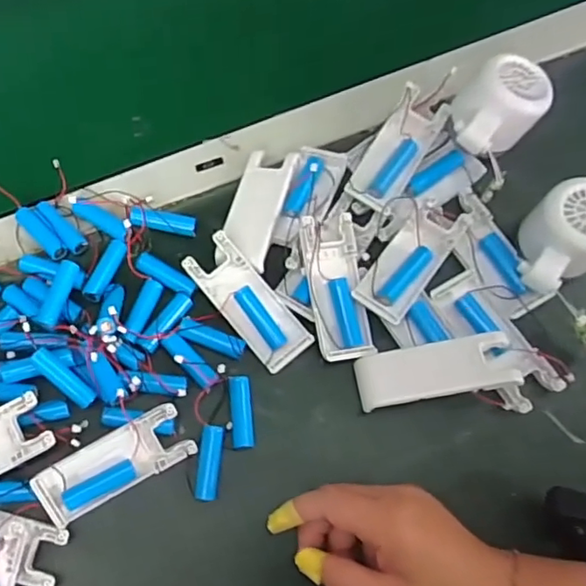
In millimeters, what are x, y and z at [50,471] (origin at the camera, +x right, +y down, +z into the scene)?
(-161, 119, 354)

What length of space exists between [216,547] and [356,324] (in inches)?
7.21

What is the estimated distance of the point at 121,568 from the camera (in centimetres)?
35.8

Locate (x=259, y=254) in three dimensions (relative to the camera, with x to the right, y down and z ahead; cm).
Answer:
(-2.6, -2.7, 43.0)

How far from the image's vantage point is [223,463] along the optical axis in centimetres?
38.8

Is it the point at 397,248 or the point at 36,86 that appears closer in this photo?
the point at 397,248

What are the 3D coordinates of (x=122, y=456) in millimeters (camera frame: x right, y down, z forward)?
(-116, 112, 369)

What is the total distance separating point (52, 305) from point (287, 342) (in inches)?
6.76

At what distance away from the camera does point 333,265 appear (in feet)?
1.443

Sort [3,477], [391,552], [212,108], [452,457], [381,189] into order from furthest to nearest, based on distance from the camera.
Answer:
1. [212,108]
2. [381,189]
3. [452,457]
4. [3,477]
5. [391,552]

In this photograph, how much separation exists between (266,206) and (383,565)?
0.264 metres

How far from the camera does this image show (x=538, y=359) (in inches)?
16.85

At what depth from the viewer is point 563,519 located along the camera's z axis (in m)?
0.362

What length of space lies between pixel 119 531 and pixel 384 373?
21.4cm

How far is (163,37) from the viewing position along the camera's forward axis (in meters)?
0.581

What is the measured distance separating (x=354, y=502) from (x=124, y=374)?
6.99 inches

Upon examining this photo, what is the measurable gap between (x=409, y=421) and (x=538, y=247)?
0.504 feet

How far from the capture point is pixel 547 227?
42.8 centimetres

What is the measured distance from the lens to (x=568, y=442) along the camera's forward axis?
16.31 inches

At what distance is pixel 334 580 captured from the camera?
0.329 metres

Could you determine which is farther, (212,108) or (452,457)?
(212,108)

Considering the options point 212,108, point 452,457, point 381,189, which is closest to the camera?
point 452,457

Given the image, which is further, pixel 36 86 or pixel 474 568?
pixel 36 86
